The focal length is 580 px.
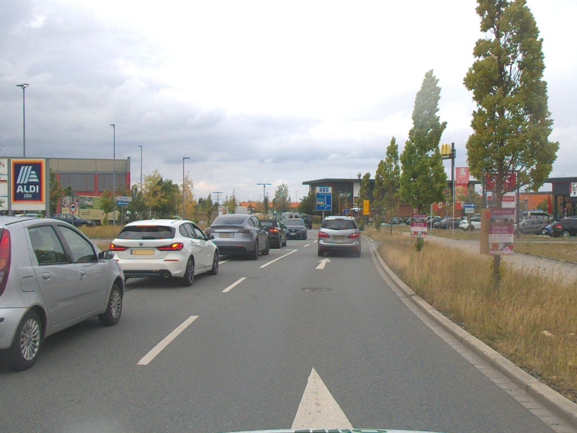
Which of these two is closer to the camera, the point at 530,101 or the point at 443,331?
the point at 443,331

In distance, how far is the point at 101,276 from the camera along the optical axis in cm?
766

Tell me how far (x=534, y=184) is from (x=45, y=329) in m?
8.70

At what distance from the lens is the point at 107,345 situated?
22.8 feet

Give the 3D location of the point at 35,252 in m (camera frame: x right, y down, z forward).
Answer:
(-2.62, 0.36, 6.14)

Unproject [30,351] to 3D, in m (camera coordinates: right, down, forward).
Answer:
(-2.52, 1.26, 5.80)

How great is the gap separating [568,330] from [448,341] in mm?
1575

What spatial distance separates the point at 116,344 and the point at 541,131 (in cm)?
802

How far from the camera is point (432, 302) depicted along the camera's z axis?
1020 cm

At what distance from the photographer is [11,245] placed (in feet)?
19.1

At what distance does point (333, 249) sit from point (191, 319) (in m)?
14.1

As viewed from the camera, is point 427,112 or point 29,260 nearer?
point 29,260

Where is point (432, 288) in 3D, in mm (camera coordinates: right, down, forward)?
(2843, 1345, 11409)

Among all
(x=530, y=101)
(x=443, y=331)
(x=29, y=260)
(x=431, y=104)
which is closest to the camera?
(x=29, y=260)

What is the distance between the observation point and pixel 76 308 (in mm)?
6853

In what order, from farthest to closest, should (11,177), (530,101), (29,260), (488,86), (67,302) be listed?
(11,177), (488,86), (530,101), (67,302), (29,260)

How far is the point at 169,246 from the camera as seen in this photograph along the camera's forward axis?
12529 millimetres

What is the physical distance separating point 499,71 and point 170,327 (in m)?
7.59

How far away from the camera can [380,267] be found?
60.5ft

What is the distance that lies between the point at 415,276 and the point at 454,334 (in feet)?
16.0

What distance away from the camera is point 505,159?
1153cm

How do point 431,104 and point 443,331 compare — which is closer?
point 443,331

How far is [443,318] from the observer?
8.57m
